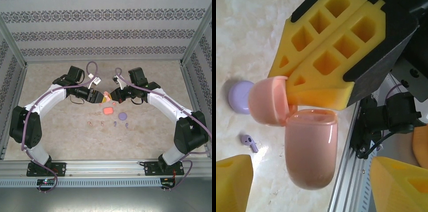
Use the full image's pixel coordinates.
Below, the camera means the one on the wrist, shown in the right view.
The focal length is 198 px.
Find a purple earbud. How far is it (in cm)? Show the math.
Pixel: (249, 142)
Edge pixels: (241, 135), (257, 151)
Size in the image = √((257 - 241)² + (151 - 135)²) = 23 px
True size ≈ 3.3 cm
Depth = focal length × true size / size in the image = 198 × 3.3 / 23 = 28.4 cm
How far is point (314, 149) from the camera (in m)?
0.073
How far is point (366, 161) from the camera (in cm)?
49.5
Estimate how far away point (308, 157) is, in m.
0.074
